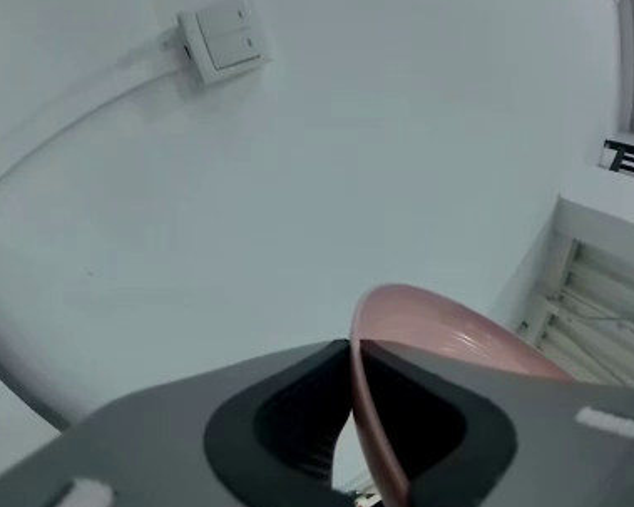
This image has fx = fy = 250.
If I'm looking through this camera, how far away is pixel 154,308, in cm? 34.2
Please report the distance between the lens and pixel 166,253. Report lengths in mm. 320
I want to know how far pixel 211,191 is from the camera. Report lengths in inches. 12.3
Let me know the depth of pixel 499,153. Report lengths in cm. 51.2
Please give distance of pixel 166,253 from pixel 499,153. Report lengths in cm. 74.0
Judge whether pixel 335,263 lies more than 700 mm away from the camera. No
